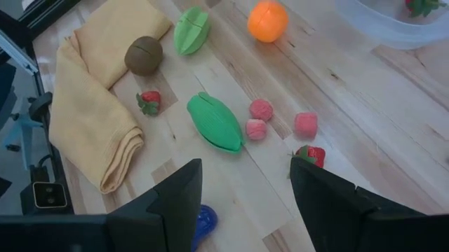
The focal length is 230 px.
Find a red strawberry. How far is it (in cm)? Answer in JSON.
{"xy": [316, 156], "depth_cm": 24.1}
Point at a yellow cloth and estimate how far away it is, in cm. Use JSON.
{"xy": [95, 132], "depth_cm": 36.2}
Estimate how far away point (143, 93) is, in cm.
34.4
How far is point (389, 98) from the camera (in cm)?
26.2
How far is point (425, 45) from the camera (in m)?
0.265
